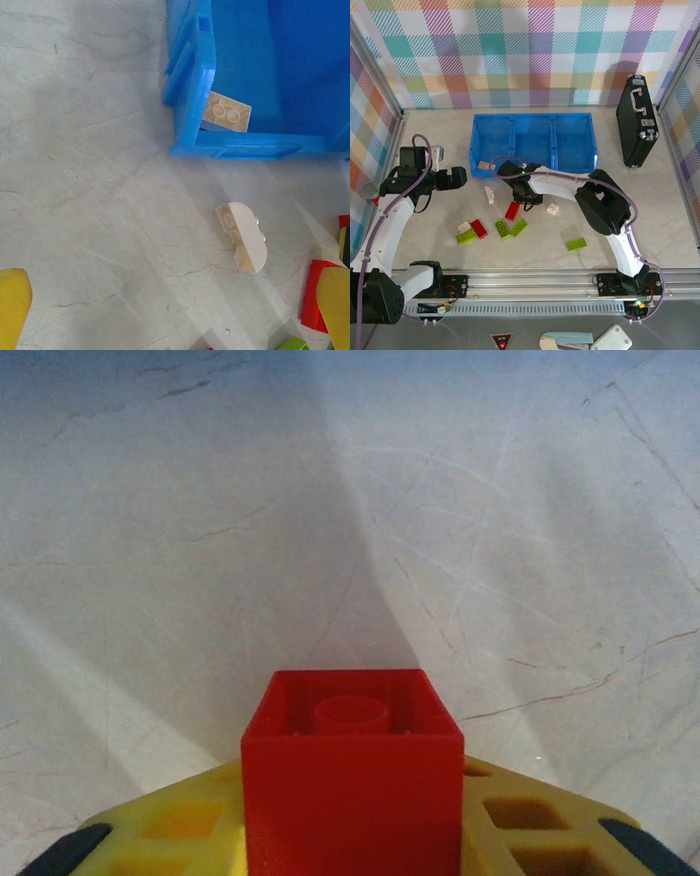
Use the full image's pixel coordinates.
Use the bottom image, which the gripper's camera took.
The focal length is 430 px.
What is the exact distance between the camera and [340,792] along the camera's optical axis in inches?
2.41

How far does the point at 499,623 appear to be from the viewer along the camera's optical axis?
89 millimetres

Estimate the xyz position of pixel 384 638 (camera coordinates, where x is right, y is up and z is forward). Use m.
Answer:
(0.008, -0.005, 0.089)

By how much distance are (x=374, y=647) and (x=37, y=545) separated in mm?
71

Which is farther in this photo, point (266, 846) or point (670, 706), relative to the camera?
point (670, 706)

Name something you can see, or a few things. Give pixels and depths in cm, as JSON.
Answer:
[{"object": "red brick", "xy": [352, 766], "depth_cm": 6.1}]

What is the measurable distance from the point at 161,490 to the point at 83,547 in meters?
0.020

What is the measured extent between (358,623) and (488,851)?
47 millimetres

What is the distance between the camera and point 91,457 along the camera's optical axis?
8.3cm

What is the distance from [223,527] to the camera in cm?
8.5

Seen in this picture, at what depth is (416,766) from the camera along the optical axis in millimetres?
61

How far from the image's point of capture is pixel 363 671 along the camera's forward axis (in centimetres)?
8.9

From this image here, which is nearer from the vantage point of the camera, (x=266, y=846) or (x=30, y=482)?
(x=266, y=846)

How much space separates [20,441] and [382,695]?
3.42 inches

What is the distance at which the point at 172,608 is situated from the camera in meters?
0.088

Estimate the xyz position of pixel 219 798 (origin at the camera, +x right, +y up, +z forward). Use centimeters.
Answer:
(-2.1, -3.0, 7.1)

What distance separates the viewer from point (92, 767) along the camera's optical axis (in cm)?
9.5
